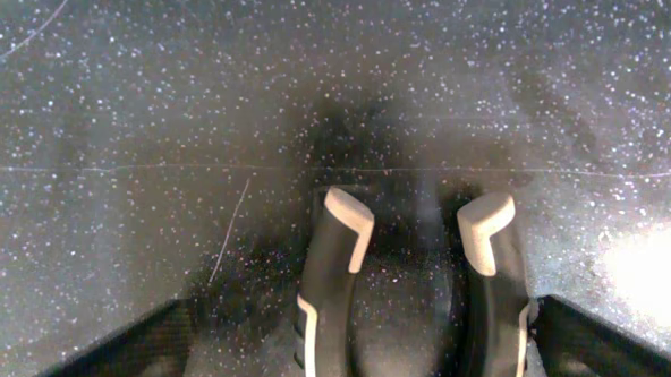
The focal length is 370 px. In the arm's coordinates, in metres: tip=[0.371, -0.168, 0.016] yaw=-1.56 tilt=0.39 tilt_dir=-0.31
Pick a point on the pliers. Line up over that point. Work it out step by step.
Pliers: pixel (331, 288)
Going straight down, the gripper lands at: (355, 322)
Gap right in the image: about -0.006 m
Gap up in the image: about 0.015 m
Image right, in the arm's axes = (cos(yaw), sin(yaw)) = (cos(-1.56), sin(-1.56)) = (0.011, -1.000)
Image up, in the arm's axes = (-sin(yaw), cos(yaw)) = (1.000, 0.011)
Move = gap right * image right + gap up * image up = -0.006 * (0.011, -1.000) + 0.015 * (1.000, 0.011) = (0.015, 0.006) m
Goal = tip + move = (0.371, -0.168) + (0.015, 0.006) = (0.386, -0.162) m
Distance to move = sqrt(0.015^2 + 0.006^2) = 0.016 m
Already lined up (within 0.02 m)? 0.016 < 0.02, so yes
